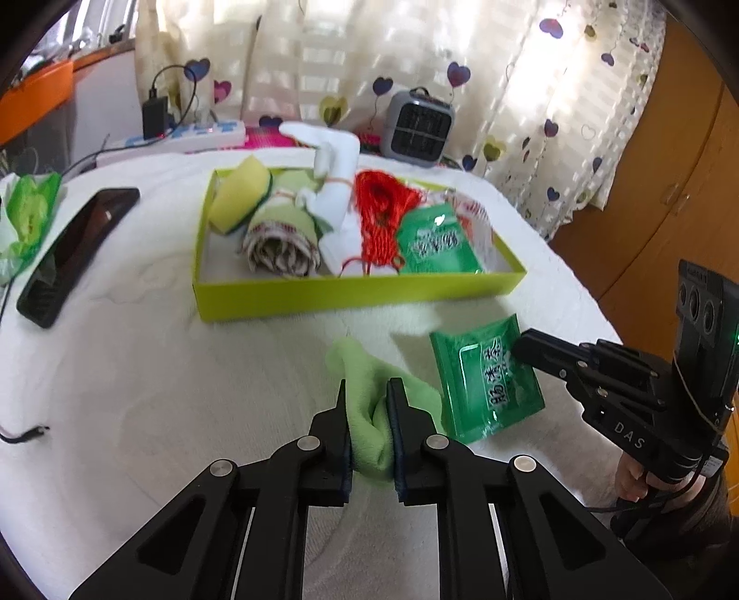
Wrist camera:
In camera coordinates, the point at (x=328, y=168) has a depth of 19.5 centimetres.
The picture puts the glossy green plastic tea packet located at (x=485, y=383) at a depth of 16.4 centimetres.
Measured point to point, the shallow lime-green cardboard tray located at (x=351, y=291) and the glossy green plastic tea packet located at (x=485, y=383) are 10.4 centimetres apart.
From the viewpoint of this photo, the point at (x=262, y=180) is 19.4 centimetres away.
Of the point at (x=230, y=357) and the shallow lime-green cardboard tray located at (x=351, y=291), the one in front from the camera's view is the point at (x=230, y=357).
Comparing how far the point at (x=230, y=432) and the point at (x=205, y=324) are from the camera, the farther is the point at (x=205, y=324).
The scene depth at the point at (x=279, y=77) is 34.9 centimetres.
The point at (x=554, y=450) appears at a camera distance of 16.9 centimetres.
